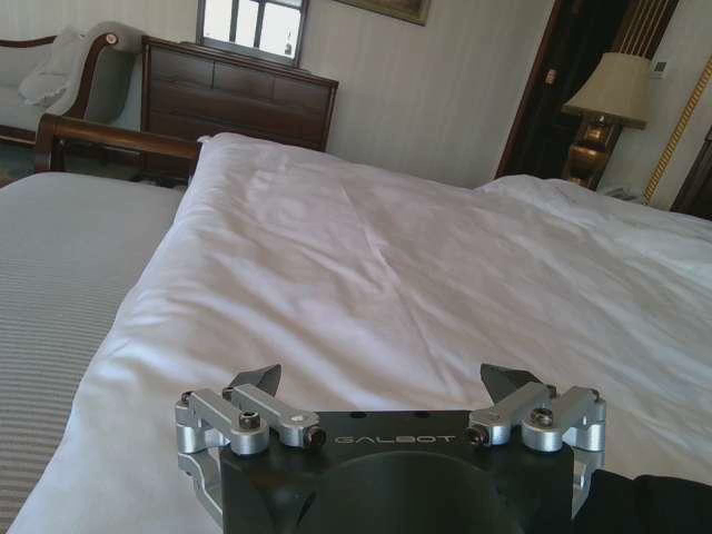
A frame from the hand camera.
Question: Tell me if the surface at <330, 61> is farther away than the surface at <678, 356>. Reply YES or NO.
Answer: YES.

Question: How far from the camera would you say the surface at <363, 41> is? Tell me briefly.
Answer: In this image, the depth of the surface at <363, 41> is roughly 10.3 ft.

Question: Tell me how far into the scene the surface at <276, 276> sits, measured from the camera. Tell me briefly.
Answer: The range from the camera to the surface at <276, 276> is 1.8 ft.

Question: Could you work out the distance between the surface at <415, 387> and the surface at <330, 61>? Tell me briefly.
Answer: As the crow flies, the surface at <415, 387> to the surface at <330, 61> is 10.5 ft.

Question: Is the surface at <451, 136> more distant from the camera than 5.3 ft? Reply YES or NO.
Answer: YES.

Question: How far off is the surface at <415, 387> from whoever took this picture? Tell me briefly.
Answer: The surface at <415, 387> has a depth from the camera of 1.3 ft.

